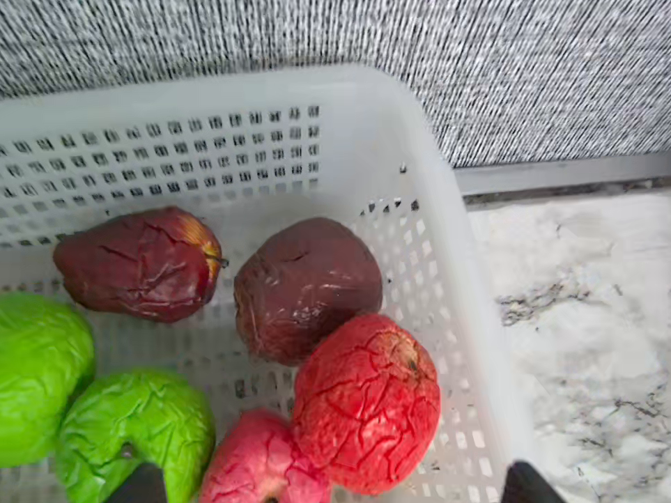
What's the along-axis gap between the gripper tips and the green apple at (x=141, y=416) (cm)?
Around 8.1cm forward.

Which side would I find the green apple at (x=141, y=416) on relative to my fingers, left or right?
Should be left.

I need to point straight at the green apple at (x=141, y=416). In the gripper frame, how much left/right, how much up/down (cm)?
Shift 7.9cm left and 7.4cm down.

